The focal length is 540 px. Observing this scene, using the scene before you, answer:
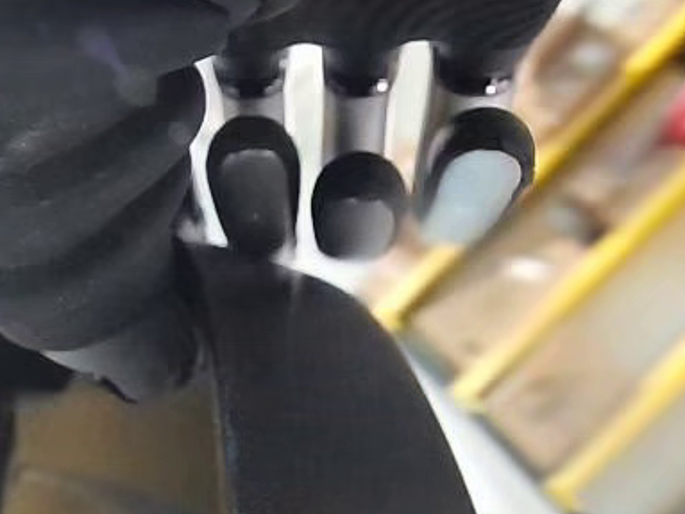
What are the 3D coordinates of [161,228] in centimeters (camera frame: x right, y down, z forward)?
(-2.7, -0.4, 7.8)

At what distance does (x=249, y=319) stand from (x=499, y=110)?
6.8 centimetres

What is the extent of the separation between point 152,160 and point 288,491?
0.147 ft

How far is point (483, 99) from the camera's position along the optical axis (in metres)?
0.114

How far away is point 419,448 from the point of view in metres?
0.079

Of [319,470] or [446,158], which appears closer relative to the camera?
[319,470]

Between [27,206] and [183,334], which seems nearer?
[27,206]

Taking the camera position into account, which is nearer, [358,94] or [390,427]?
[390,427]

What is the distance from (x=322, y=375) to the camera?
0.267 ft

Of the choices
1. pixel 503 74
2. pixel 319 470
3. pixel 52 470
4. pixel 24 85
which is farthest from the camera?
pixel 52 470

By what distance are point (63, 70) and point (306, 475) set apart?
5.5cm

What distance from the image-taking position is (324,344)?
86mm

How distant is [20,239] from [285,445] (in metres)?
0.042

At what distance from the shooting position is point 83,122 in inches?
2.10

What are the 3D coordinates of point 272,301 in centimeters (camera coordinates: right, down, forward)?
(-1.2, 0.8, 9.1)

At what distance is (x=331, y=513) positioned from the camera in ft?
0.224

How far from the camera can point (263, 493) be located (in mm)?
67

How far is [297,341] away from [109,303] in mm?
29

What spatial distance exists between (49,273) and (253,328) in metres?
0.032

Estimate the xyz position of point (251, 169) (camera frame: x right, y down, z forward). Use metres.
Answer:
(-0.018, -0.017, 0.105)

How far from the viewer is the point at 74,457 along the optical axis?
171 millimetres

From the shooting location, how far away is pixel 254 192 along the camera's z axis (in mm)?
111

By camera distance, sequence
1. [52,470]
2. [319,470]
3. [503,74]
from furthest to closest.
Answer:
[52,470] > [503,74] > [319,470]
